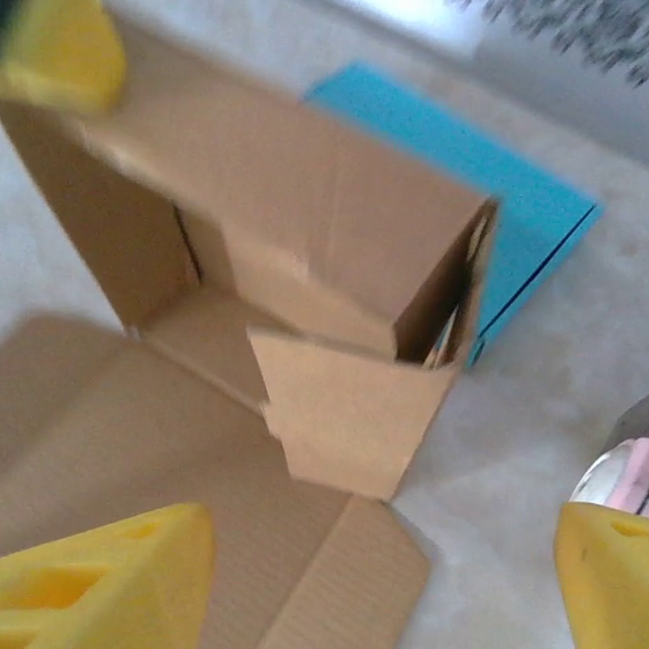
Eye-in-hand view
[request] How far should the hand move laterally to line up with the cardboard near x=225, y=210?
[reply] left 4.2 cm
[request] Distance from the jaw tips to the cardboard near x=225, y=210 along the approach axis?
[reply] 7.1 cm
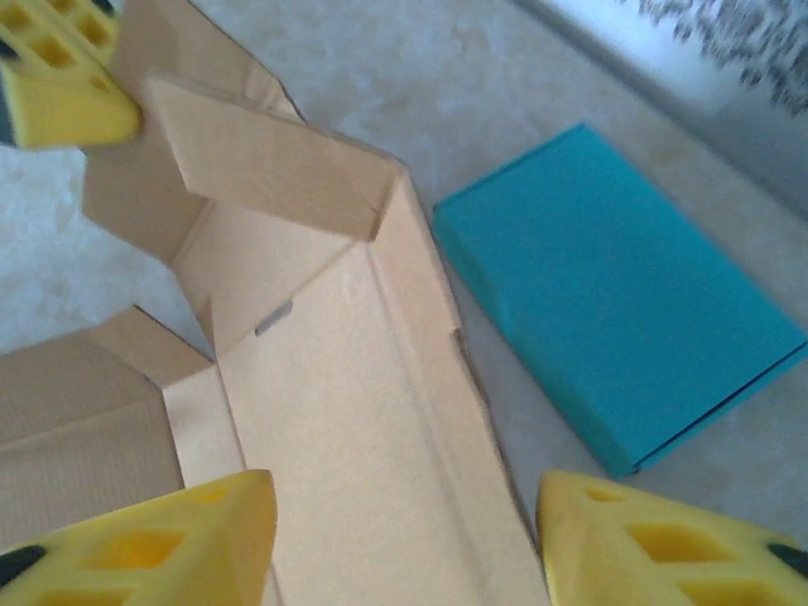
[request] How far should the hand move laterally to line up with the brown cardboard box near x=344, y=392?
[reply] left 2.0 cm
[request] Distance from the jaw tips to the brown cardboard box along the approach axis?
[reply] 6.9 cm
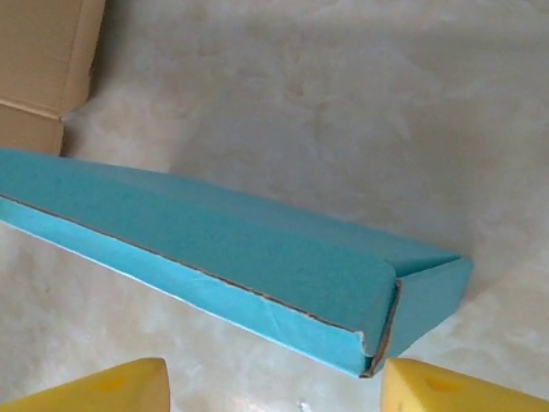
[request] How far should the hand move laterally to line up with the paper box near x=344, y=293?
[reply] right 1.9 cm
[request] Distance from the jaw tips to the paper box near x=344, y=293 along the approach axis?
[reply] 4.1 cm
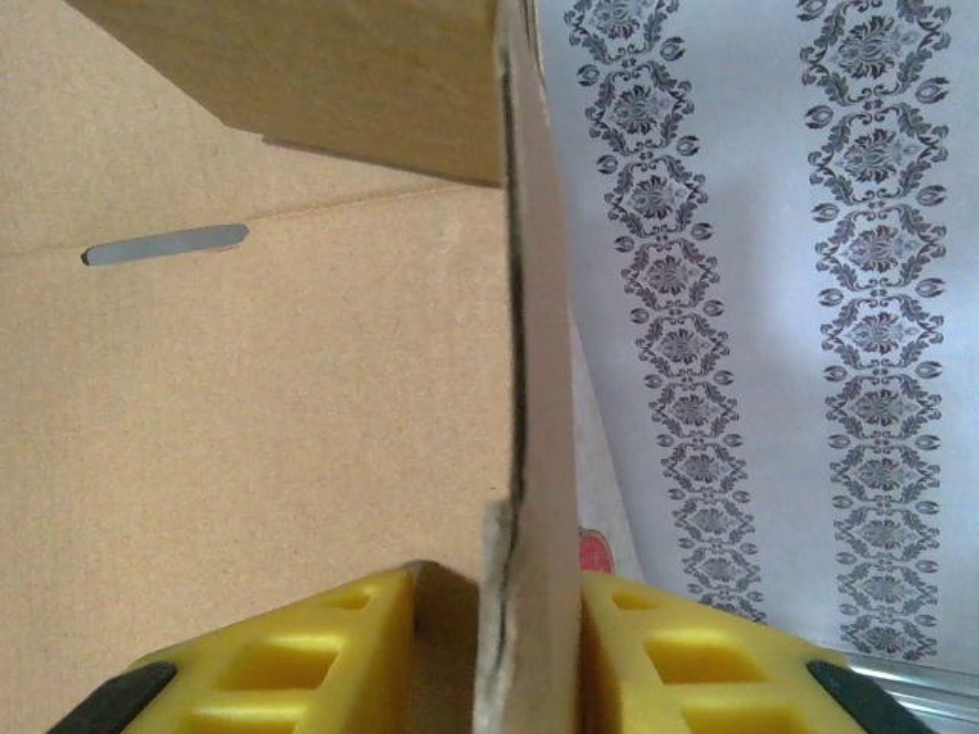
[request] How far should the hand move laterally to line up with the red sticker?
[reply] right 6.5 cm
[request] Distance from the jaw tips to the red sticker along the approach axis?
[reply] 22.5 cm
